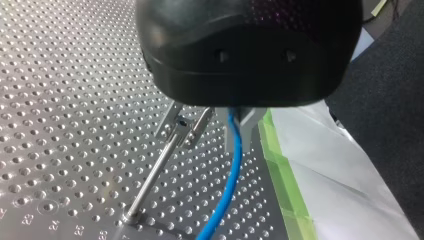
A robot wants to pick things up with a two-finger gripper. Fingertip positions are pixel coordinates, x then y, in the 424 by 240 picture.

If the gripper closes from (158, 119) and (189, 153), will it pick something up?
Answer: Yes

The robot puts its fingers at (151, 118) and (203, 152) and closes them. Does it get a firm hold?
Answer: Yes

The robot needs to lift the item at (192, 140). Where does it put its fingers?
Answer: [[145, 118], [207, 153]]

